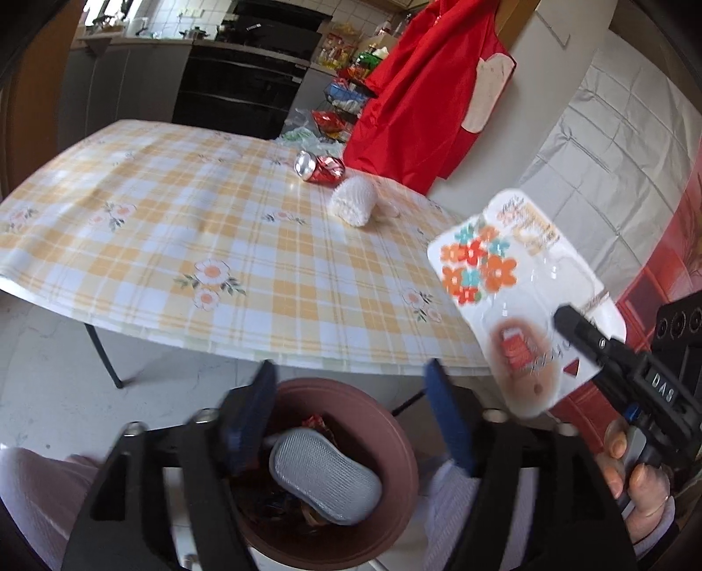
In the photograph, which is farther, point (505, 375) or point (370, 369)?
point (370, 369)

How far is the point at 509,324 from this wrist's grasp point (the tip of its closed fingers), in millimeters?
123

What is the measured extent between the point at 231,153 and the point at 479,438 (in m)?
0.605

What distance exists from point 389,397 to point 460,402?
0.828 m

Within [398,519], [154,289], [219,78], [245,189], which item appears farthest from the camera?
[219,78]

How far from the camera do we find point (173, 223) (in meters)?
0.277

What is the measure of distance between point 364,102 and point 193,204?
4.308 feet

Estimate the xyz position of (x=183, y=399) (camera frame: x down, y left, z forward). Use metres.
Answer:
(0.274, 0.423, 0.557)

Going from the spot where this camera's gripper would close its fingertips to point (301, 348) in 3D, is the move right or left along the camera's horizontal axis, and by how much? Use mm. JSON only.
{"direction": "left", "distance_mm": 45}

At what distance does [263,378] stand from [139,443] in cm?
5.5

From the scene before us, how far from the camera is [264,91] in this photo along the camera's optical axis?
1479 millimetres

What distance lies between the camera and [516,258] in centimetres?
18.2

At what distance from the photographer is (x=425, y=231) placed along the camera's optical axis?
597 millimetres

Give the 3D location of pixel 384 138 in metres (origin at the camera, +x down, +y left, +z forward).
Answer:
(-0.419, -0.097, 0.650)

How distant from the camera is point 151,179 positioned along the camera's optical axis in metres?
0.314

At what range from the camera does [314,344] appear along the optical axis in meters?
0.257

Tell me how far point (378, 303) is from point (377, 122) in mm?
545

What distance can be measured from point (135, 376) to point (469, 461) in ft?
2.530

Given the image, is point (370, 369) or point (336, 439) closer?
point (370, 369)

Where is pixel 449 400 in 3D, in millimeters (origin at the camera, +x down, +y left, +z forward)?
(38, -36, 85)

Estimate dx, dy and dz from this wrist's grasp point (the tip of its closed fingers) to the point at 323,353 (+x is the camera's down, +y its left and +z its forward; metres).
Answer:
(0.024, 0.024, 0.123)

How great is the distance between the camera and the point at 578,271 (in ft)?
0.474

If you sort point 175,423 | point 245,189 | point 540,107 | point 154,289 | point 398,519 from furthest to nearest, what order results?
point 540,107 > point 175,423 > point 245,189 > point 398,519 > point 154,289

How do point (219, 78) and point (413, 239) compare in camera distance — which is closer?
point (413, 239)

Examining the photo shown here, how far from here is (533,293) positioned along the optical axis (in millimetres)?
165

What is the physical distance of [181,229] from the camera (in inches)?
10.92

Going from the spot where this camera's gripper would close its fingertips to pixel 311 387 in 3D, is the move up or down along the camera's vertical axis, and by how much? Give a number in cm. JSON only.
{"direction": "down", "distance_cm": 9.4}
